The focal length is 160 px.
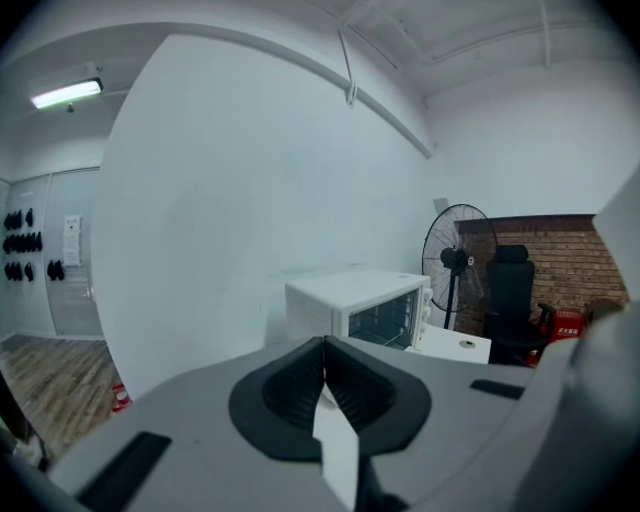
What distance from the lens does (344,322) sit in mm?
287

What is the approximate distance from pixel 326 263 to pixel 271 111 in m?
0.678

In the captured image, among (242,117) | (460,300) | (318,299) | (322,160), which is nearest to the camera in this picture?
(318,299)

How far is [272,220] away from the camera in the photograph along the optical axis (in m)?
0.561

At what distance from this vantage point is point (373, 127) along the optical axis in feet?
2.904

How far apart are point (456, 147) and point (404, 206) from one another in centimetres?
114.1

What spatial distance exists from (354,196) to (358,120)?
0.520 m

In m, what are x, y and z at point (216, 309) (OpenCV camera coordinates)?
(-0.327, 0.172, 0.461)

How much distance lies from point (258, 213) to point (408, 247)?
1065 mm

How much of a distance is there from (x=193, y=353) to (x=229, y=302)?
0.214 metres

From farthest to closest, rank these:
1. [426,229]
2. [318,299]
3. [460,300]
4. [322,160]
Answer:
[426,229]
[460,300]
[322,160]
[318,299]

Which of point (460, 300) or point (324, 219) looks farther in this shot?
point (460, 300)

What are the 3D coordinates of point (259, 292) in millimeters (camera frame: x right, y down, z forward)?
(-210, 126, 546)

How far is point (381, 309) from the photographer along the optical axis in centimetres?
60.6

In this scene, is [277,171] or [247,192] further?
[277,171]

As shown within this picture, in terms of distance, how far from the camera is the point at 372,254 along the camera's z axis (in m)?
0.888

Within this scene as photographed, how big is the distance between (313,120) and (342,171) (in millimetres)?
281

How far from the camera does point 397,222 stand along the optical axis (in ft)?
3.408

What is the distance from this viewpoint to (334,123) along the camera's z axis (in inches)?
27.63

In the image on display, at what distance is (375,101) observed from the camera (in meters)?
0.830

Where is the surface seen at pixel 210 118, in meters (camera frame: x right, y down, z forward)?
(-0.371, -0.465, 0.399)

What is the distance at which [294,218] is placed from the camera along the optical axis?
611mm

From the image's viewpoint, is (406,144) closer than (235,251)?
No
